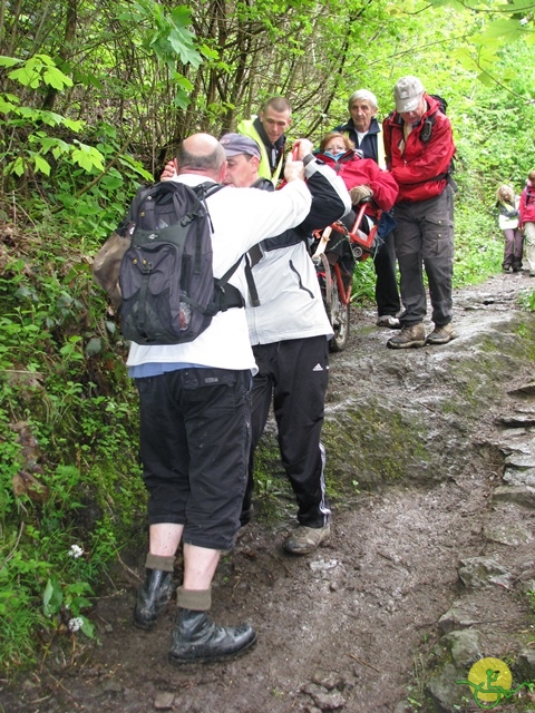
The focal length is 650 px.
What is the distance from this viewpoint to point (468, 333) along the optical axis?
6035 millimetres

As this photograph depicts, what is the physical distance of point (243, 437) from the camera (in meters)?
2.94

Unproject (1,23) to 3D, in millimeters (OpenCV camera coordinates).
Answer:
(-1726, -2160, 4211)

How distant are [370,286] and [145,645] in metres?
5.77

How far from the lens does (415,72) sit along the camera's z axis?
888 cm

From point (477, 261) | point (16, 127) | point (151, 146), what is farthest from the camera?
point (477, 261)

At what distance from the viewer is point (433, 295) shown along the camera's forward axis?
5660mm

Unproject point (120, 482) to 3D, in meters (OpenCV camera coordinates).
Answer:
(-0.83, 0.72, 3.69)

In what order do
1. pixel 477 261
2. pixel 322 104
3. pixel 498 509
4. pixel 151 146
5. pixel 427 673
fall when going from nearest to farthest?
pixel 427 673 < pixel 498 509 < pixel 151 146 < pixel 322 104 < pixel 477 261

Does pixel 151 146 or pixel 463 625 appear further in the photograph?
pixel 151 146

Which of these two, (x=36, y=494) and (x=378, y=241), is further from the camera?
(x=378, y=241)

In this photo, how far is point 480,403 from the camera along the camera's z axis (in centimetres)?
523

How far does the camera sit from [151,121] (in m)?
6.01

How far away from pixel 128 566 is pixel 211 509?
0.87 m

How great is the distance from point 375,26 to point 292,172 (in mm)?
4761

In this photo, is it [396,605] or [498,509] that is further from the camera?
[498,509]

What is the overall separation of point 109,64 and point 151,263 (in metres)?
3.69

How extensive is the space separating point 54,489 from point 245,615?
46.1 inches

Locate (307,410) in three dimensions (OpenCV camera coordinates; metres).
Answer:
(0.22, 0.30, 3.59)

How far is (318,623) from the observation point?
3.27 m

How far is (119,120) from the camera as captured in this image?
587 cm

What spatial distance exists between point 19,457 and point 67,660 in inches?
38.1

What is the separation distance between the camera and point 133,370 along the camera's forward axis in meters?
2.92
